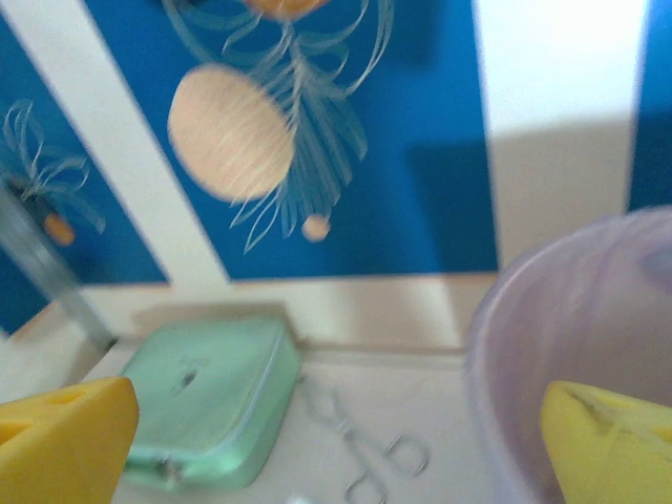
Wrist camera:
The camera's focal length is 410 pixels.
Is the point at 554,291 or the point at 236,287 the nearer one? Use a full sentence.

Weighing the point at 554,291 against the point at 236,287 for camera distance, the nearer is the point at 554,291.

How far away does the point at 530,186 sit from the point where this was shot? Use a full sentence.

From where the picture was taken, the point at 530,186 is about 0.431 m away.

Measure the straight-line distance from the point at 236,287 to the point at 554,291. Use a full sentence.

distance from the point at 236,287 to the point at 554,291 is roughly 0.513 m

